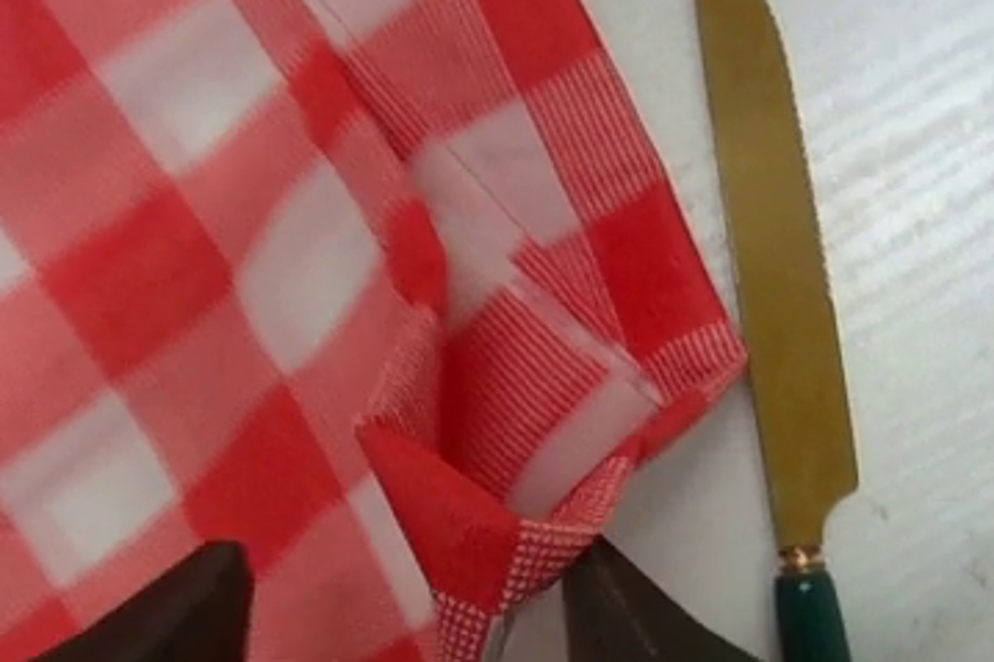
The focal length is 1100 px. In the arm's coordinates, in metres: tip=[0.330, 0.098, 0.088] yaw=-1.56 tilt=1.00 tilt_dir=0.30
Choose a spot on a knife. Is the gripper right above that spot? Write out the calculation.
Knife: at (760, 150)
Spot straight below the gripper: (443, 557)
Offset right in the picture: about 0.040 m
Offset up in the picture: about 0.068 m
Picture right, in the arm's axes = (cos(yaw), sin(yaw)) = (cos(-1.56), sin(-1.56)) = (0.011, -1.000)
Picture up, in the arm's axes = (-sin(yaw), cos(yaw)) = (1.000, 0.011)
Move = offset right * picture right + offset up * picture up = 0.040 * (0.011, -1.000) + 0.068 * (1.000, 0.011) = (0.068, -0.039) m
Goal = tip + move = (0.330, 0.098) + (0.068, -0.039) = (0.398, 0.059) m
Distance to move = sqrt(0.068^2 + (-0.039)^2) = 0.078 m
Lined up (within 0.02 m)? 0.078 >= 0.02, so no
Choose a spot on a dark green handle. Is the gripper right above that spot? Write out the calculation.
Dark green handle: at (815, 649)
Spot straight below the gripper: (443, 557)
Offset right in the picture: about 0.046 m
Offset up in the picture: about -0.018 m
Picture right, in the arm's axes = (cos(yaw), sin(yaw)) = (cos(-1.56), sin(-1.56)) = (0.011, -1.000)
Picture up, in the arm's axes = (-sin(yaw), cos(yaw)) = (1.000, 0.011)
Move = offset right * picture right + offset up * picture up = 0.046 * (0.011, -1.000) + (-0.018) * (1.000, 0.011) = (-0.017, -0.046) m
Goal = tip + move = (0.330, 0.098) + (-0.017, -0.046) = (0.313, 0.052) m
Distance to move = sqrt((-0.017)^2 + (-0.046)^2) = 0.049 m
Lined up (within 0.02 m)? 0.049 >= 0.02, so no
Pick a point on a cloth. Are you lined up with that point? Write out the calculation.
Cloth: at (120, 162)
Spot straight below the gripper: (443, 557)
Offset right in the picture: about -0.072 m
Offset up in the picture: about 0.072 m
Picture right, in the arm's axes = (cos(yaw), sin(yaw)) = (cos(-1.56), sin(-1.56)) = (0.011, -1.000)
Picture up, in the arm's axes = (-sin(yaw), cos(yaw)) = (1.000, 0.011)
Move = offset right * picture right + offset up * picture up = -0.072 * (0.011, -1.000) + 0.072 * (1.000, 0.011) = (0.071, 0.073) m
Goal = tip + move = (0.330, 0.098) + (0.071, 0.073) = (0.401, 0.171) m
Distance to move = sqrt(0.071^2 + 0.073^2) = 0.102 m
Lined up (within 0.02 m)? 0.102 >= 0.02, so no
